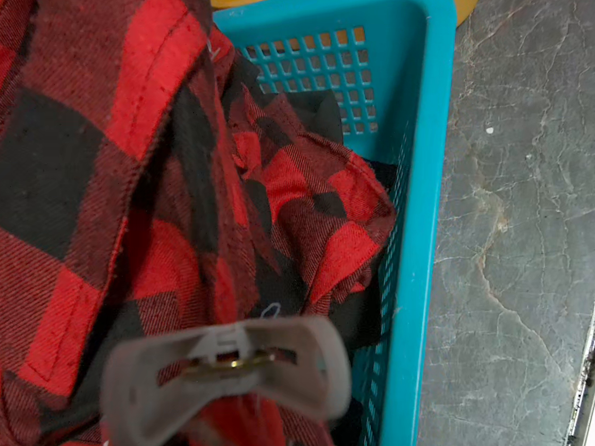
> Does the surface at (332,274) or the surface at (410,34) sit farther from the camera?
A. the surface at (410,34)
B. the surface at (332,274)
A
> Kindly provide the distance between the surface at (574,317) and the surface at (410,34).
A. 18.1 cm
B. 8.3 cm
A
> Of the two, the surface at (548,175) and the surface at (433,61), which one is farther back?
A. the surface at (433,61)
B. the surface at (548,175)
B
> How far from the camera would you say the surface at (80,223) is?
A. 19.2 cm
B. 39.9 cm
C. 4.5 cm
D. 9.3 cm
D
